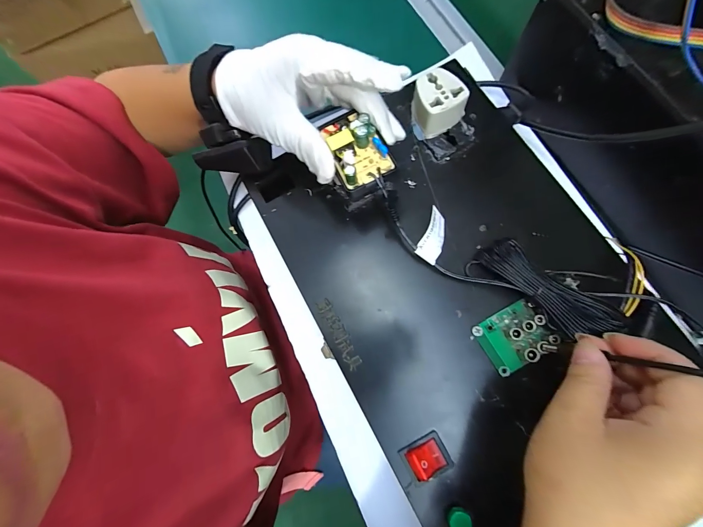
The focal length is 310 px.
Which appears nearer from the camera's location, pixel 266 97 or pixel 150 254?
pixel 266 97

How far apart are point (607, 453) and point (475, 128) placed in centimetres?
23.9

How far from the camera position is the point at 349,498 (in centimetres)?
75.6

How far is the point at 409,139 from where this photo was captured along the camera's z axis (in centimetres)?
27.3

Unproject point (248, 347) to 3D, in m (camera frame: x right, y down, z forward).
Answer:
(-0.093, 0.076, 0.279)

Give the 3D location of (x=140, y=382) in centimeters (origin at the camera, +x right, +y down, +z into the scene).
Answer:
(-13.0, 7.3, 18.9)

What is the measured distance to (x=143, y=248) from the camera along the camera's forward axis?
9.07 inches

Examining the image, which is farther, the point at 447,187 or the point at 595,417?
the point at 447,187

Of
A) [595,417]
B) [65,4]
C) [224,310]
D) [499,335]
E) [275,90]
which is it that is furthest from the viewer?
[65,4]

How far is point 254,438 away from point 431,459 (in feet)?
0.44

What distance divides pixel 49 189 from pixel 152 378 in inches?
5.47

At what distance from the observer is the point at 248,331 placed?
280 millimetres

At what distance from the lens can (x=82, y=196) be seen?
222 mm

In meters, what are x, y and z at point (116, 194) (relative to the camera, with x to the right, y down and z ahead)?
(-0.194, -0.057, 0.255)

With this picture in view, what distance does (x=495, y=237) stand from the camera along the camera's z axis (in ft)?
0.81

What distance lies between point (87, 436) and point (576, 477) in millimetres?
237

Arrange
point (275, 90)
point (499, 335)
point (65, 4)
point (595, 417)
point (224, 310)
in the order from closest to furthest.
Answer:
point (595, 417) → point (275, 90) → point (499, 335) → point (224, 310) → point (65, 4)

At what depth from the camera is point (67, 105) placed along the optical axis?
0.25m

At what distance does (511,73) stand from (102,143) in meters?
0.41

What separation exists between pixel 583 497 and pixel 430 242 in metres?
0.16

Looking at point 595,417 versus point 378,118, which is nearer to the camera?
point 595,417

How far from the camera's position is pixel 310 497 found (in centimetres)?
80.2

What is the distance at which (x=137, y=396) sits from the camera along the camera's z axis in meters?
0.18
